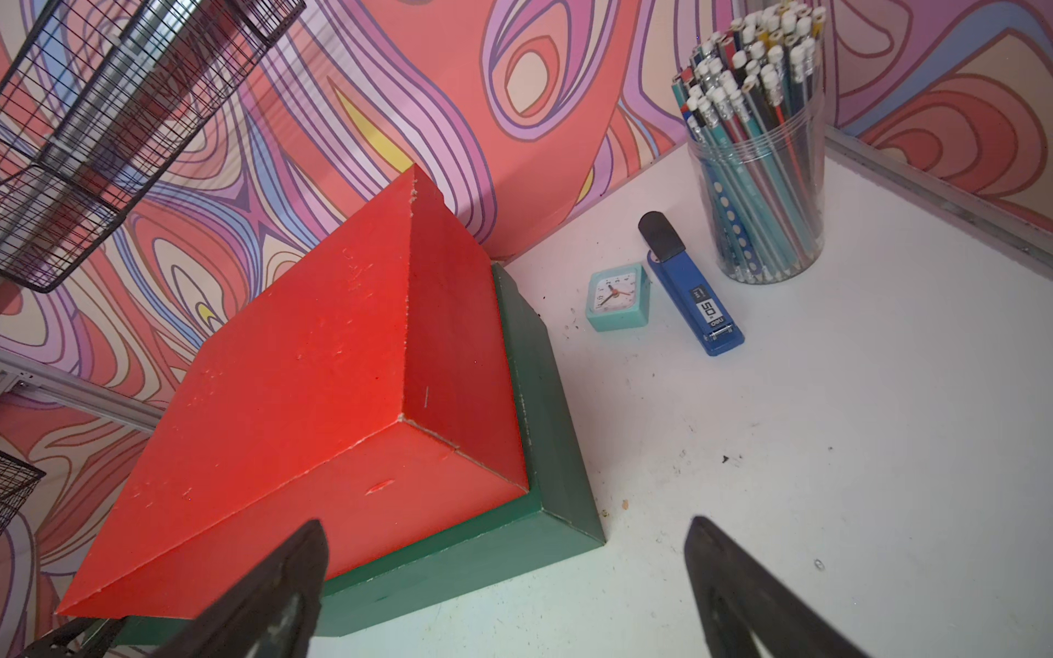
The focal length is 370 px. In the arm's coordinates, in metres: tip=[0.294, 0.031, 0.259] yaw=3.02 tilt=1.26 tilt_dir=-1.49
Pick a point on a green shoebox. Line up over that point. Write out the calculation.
Green shoebox: at (546, 526)
Spot straight below the gripper: (704, 633)
Offset right in the picture ~ -0.069 m
Offset up in the picture ~ 0.051 m
Picture right, in the arm's axes = (cos(yaw), sin(yaw)) = (cos(3.02), sin(3.02)) = (-0.993, 0.121)
Picture up, in the arm's axes = (-sin(yaw), cos(yaw)) = (-0.121, -0.993)
Move = offset right * picture right + offset up * picture up = -0.069 * (-0.993, 0.121) + 0.051 * (-0.121, -0.993) = (0.062, -0.059) m
New position = tip + move = (0.294, 0.031) + (0.062, -0.059) = (0.356, -0.028) m
Distance to move = sqrt(0.062**2 + (-0.059)**2) = 0.086 m
Lined up before moving (within 0.02 m)? 0.086 >= 0.02, so no
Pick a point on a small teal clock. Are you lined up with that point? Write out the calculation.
Small teal clock: at (620, 289)
Spot straight below the gripper: (704, 633)
Offset right in the picture ~ 0.008 m, after correcting for the viewing angle (in raw pixels, the point is left of the landing spot)
Offset up in the picture ~ 0.287 m
Picture right, in the arm's axes = (cos(yaw), sin(yaw)) = (cos(3.02), sin(3.02)) = (-0.993, 0.121)
Picture up, in the arm's axes = (-sin(yaw), cos(yaw)) = (-0.121, -0.993)
Move = offset right * picture right + offset up * picture up = 0.008 * (-0.993, 0.121) + 0.287 * (-0.121, -0.993) = (-0.043, -0.284) m
New position = tip + move = (0.294, 0.031) + (-0.043, -0.284) = (0.251, -0.253) m
Distance to move = sqrt((-0.043)**2 + (-0.284)**2) = 0.287 m
Lined up (within 0.02 m)? 0.287 >= 0.02, so no
